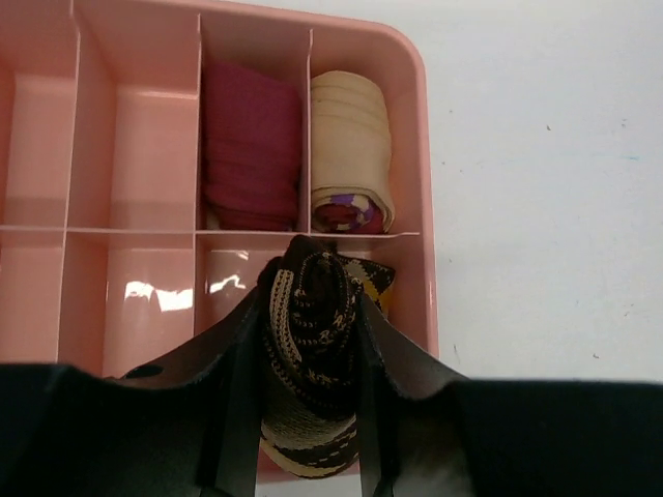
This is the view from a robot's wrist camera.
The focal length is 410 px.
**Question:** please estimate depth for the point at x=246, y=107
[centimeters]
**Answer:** The point at x=246, y=107 sits about 22.4 centimeters away.

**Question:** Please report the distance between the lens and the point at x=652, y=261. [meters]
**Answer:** About 0.353 meters from the camera.

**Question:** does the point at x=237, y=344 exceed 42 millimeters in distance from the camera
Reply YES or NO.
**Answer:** YES

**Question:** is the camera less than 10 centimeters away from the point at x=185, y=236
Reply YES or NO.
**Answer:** NO

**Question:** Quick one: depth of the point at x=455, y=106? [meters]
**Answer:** Somewhere near 0.327 meters.

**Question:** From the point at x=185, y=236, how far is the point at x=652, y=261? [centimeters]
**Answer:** Around 38.6 centimeters.

